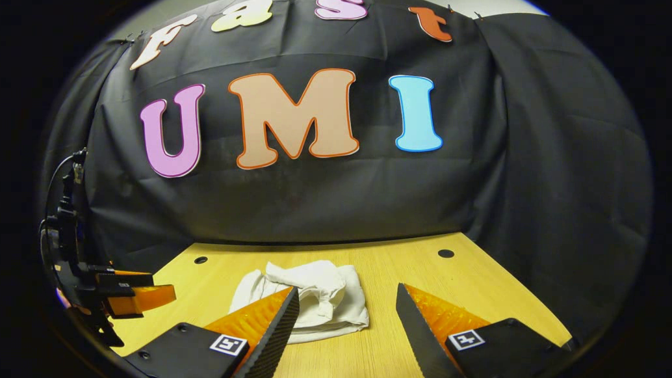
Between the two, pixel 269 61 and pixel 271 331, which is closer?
pixel 271 331

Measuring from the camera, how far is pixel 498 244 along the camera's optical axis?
25.37 inches

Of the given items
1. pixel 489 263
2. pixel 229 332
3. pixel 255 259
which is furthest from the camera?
pixel 255 259

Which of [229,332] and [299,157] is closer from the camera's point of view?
[229,332]

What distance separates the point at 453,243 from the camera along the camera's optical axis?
24.63 inches

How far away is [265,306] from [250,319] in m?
0.018

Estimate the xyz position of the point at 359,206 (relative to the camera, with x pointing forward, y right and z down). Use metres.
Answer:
(0.656, 0.073, 0.063)

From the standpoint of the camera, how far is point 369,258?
24.19 inches

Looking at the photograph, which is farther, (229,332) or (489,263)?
(489,263)

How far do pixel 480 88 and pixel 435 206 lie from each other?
558 millimetres

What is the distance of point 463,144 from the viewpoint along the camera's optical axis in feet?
2.009

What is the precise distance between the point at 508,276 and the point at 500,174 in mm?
454

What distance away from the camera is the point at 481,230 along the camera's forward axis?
2.197 feet

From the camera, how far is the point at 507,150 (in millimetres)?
604

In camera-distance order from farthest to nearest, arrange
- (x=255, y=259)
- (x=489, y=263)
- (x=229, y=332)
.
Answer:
(x=255, y=259), (x=489, y=263), (x=229, y=332)

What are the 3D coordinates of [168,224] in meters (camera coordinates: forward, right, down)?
(0.646, -0.704, 0.151)

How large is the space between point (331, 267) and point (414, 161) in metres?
0.451

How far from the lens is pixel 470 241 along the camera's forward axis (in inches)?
24.10

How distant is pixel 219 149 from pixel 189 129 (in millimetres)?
134

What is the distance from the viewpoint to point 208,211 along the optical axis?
0.633m

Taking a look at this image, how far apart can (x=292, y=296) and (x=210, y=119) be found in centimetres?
62.2

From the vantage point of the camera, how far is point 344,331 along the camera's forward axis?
1.066ft

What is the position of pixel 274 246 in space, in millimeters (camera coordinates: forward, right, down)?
(721, -230, 240)
